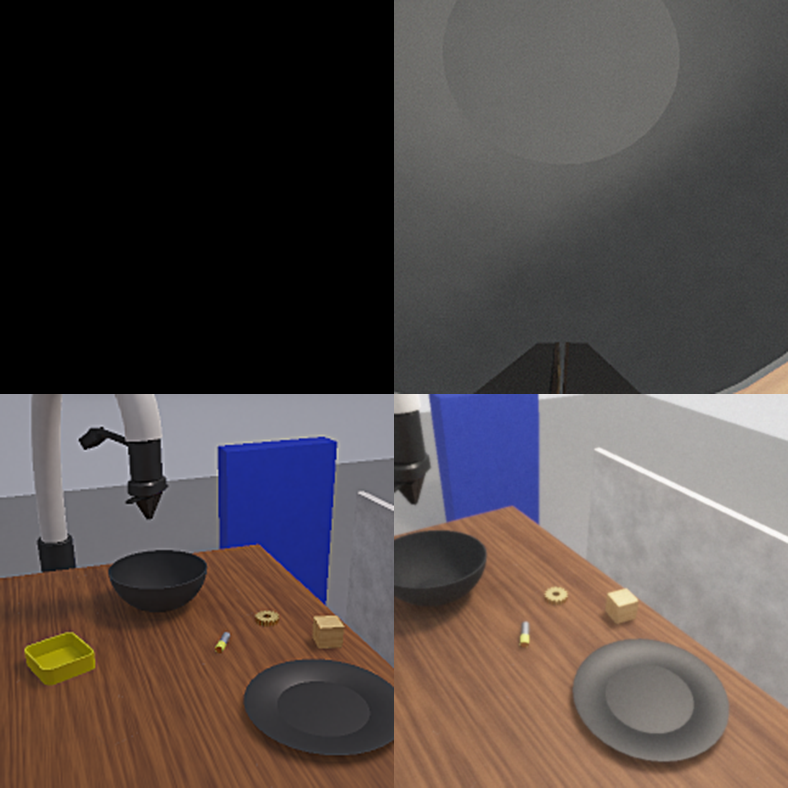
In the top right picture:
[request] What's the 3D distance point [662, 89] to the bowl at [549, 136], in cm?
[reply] The distance from point [662, 89] to the bowl at [549, 136] is 4.3 centimeters.
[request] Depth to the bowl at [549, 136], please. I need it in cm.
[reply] The distance from the camera to the bowl at [549, 136] is 34.0 centimeters.
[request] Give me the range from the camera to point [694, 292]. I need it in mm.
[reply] Point [694, 292] has a depth from the camera of 330 millimeters.
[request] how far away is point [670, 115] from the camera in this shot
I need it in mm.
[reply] Along the camera's viewing axis, point [670, 115] is 334 millimeters out.
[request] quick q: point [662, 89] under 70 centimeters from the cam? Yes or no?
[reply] Yes
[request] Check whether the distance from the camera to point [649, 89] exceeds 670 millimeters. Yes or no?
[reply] No
